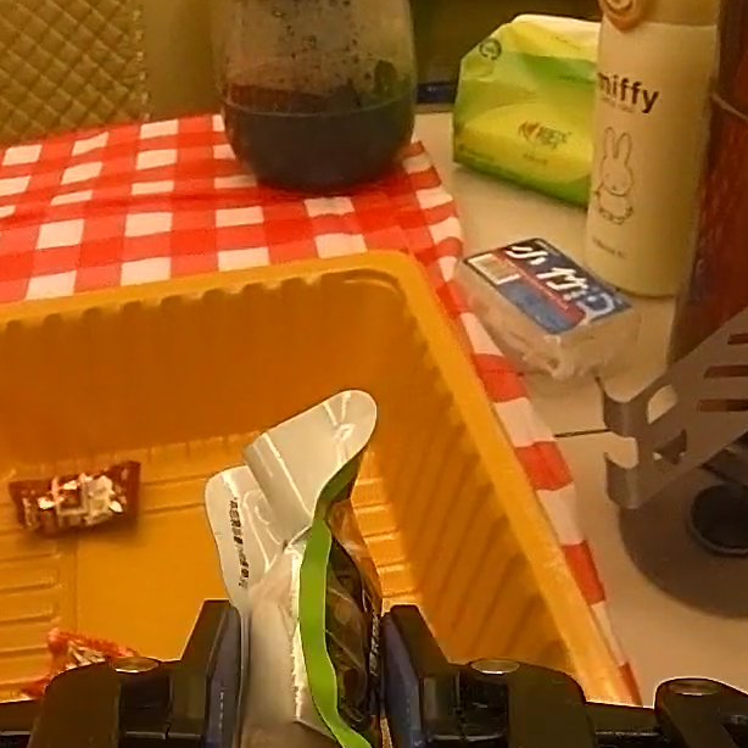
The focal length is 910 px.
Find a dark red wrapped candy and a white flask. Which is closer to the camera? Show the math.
Dark red wrapped candy: at (76, 501), depth ~ 34.0 cm
White flask: at (648, 102), depth ~ 39.2 cm
Depths: 34.0 < 39.2
Closer to the camera: dark red wrapped candy
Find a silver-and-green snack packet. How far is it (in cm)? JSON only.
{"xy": [313, 541], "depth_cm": 13.5}
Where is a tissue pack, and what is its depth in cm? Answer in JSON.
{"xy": [526, 115], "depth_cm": 54.1}
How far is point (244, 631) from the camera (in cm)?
12.6
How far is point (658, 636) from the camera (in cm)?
29.5
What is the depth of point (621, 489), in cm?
30.4
